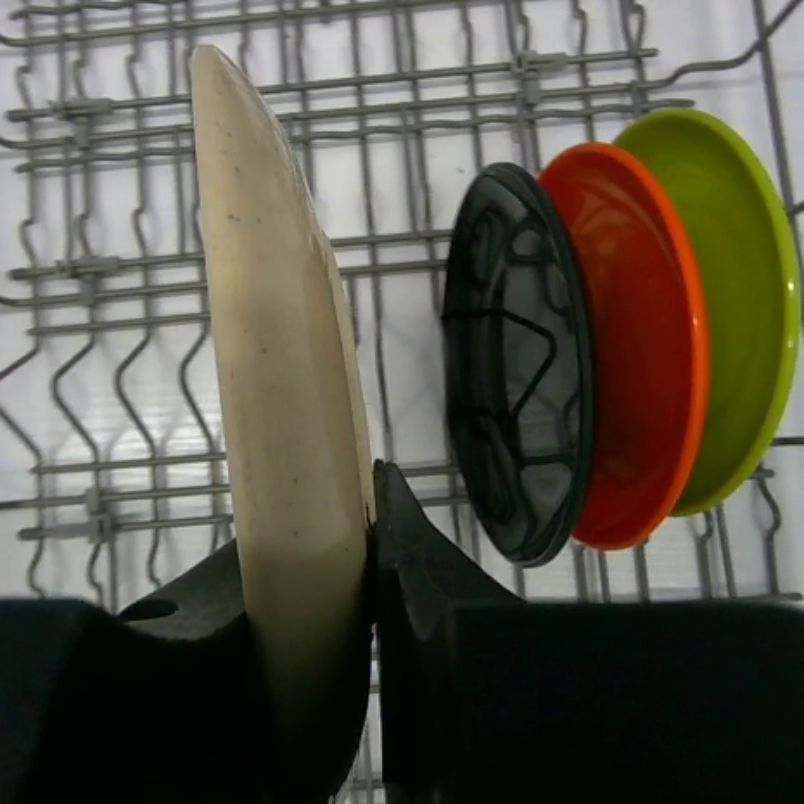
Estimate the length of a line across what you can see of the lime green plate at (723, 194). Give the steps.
Actual size: about 12.0 cm
Edge pixels: (692, 111), (748, 475)
Size in pixels = sqrt((748 - 692)^2 + (475 - 111)^2) = 368 px
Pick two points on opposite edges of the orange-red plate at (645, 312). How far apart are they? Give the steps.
Actual size: about 12.5 cm
Edge pixels: (612, 145), (650, 531)
Size in pixels = sqrt((650 - 612)^2 + (531 - 145)^2) = 388 px
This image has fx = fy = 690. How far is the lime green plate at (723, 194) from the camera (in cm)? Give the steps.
Depth = focal length * actual size / size in pixels = 690 * 12.0 / 368 = 22.5 cm
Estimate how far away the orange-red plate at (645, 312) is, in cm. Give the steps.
Depth = focal length * actual size / size in pixels = 690 * 12.5 / 388 = 22.2 cm
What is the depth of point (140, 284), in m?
0.344
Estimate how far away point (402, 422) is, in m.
0.333
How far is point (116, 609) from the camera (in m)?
0.327
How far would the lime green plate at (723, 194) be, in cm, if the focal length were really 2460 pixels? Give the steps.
Depth = focal length * actual size / size in pixels = 2460 * 12.0 / 368 = 80.2 cm
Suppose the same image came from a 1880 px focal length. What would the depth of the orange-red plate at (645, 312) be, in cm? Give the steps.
Depth = focal length * actual size / size in pixels = 1880 * 12.5 / 388 = 60.6 cm
